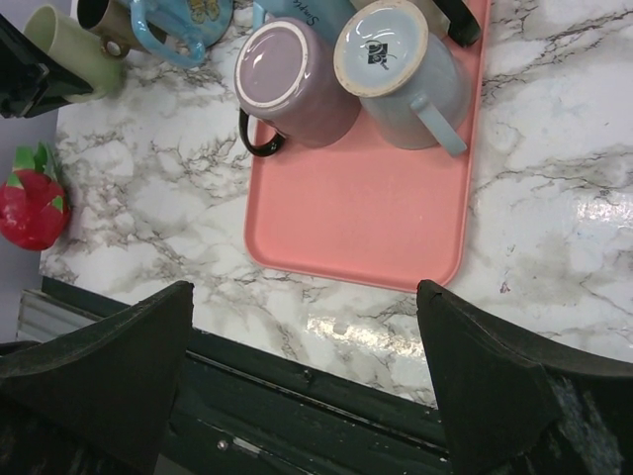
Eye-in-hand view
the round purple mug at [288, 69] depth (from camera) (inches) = 11.9
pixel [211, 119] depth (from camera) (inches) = 18.1
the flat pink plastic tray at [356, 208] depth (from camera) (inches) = 14.2
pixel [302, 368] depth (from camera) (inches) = 15.2
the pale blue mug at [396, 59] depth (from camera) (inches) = 10.0
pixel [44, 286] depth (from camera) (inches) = 25.4
